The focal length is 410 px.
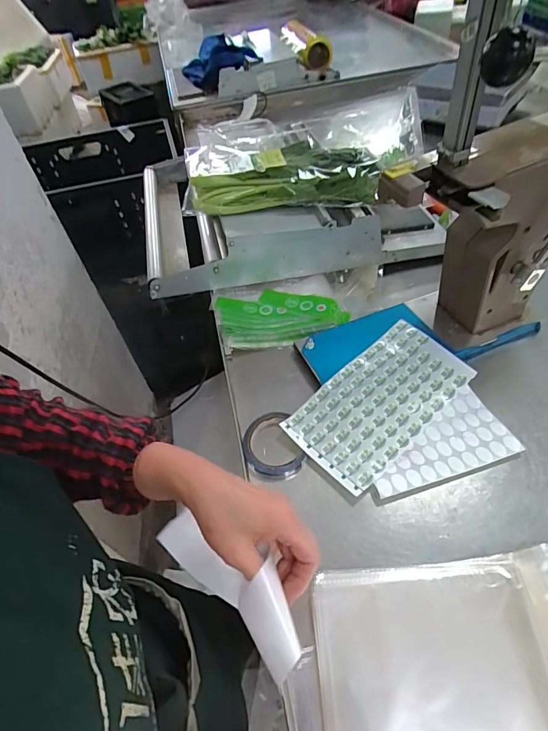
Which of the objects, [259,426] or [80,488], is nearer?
[80,488]

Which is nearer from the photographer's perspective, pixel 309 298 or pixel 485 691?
pixel 485 691

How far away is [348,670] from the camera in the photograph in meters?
0.397

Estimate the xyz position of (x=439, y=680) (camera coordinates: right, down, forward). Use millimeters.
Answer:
(154, 293, 381)

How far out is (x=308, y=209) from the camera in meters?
0.684

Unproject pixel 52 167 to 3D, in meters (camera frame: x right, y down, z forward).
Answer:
(-0.580, -0.517, 1.070)

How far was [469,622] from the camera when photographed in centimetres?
40.7

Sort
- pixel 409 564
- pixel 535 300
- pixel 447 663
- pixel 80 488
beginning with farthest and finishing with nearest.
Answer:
pixel 535 300
pixel 409 564
pixel 447 663
pixel 80 488

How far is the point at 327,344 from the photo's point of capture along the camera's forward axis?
0.641 meters

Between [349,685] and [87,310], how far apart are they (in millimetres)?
874

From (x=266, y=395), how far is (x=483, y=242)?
364 mm

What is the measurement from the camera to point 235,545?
0.328m

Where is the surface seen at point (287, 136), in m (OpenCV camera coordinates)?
(0.023, -0.404, 0.721)

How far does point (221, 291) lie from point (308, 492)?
36.5cm

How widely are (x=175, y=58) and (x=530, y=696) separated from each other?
151.6 cm

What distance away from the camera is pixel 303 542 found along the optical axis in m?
0.332

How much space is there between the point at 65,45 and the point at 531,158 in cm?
214.9

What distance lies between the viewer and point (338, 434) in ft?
1.822

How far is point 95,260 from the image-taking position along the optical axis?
994mm

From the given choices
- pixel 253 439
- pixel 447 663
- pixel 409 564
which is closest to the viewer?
pixel 447 663

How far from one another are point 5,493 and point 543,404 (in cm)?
64.3

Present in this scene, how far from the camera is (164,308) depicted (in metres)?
1.149

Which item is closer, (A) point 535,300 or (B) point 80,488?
(B) point 80,488
